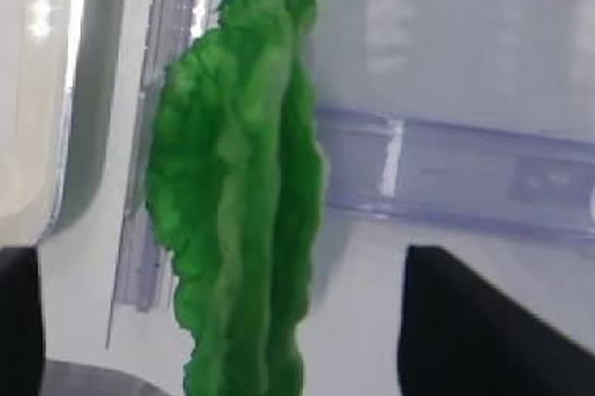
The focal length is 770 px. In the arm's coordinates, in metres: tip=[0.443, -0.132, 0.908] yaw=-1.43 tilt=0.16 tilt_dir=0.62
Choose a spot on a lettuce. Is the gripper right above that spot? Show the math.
Lettuce: pixel (237, 161)
Going straight down, the gripper lands at: (247, 125)
Offset right in the image ≈ 0.003 m
Offset up in the image ≈ 0.019 m, after correcting for the viewing angle (in raw pixels, the point is below the landing spot)
Image right, in the arm's axes = (cos(yaw), sin(yaw)) = (cos(-1.43), sin(-1.43)) = (0.140, -0.990)
Image up, in the arm's axes = (-sin(yaw), cos(yaw)) = (0.990, 0.140)
Move = offset right × image right + offset up × image up = 0.003 × (0.140, -0.990) + 0.019 × (0.990, 0.140) = (0.019, 0.000) m
New position = tip + move = (0.443, -0.132) + (0.019, 0.000) = (0.462, -0.132) m
Length of the move = √(0.019² + 0.000²) = 0.019 m
Lined up (within 0.02 m)? 0.019 < 0.02, so yes
